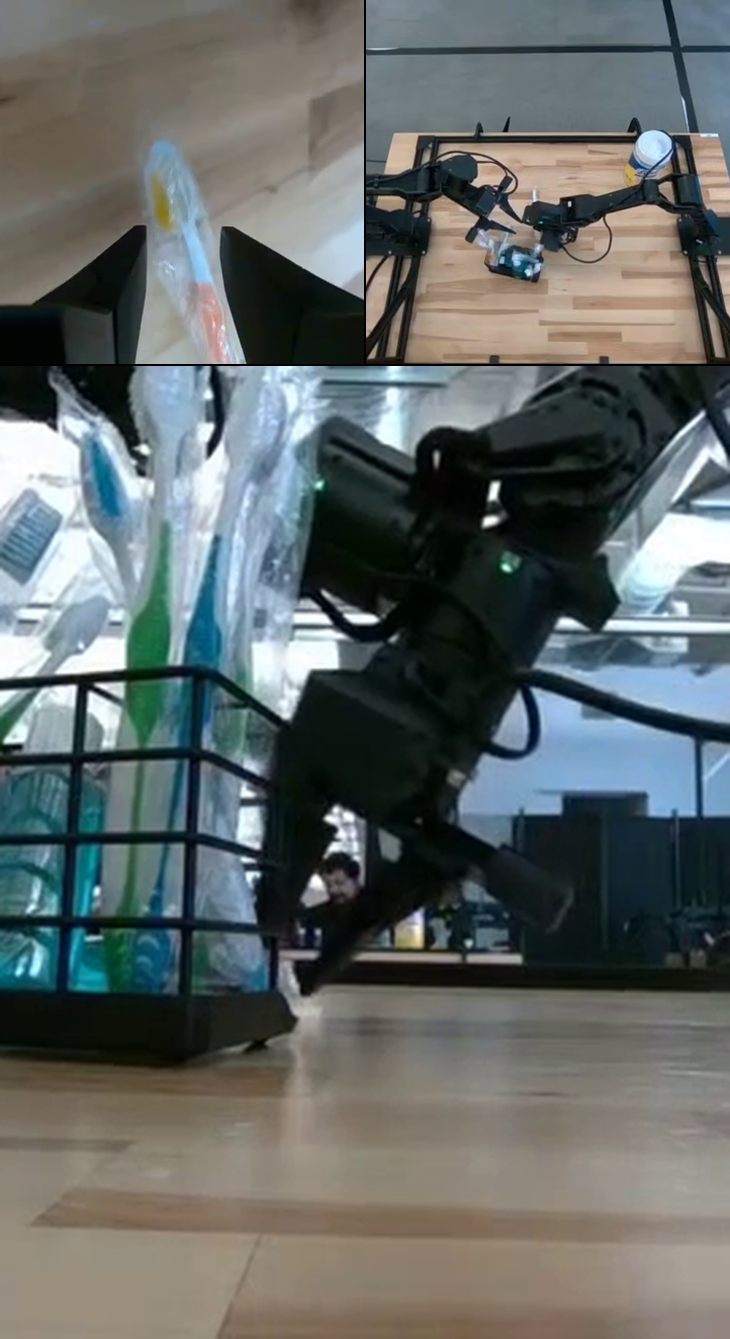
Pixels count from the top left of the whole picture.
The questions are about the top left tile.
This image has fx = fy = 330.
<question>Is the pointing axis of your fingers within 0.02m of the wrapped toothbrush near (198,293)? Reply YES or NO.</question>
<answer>NO</answer>
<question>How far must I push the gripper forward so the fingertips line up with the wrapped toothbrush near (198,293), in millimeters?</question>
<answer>24mm</answer>
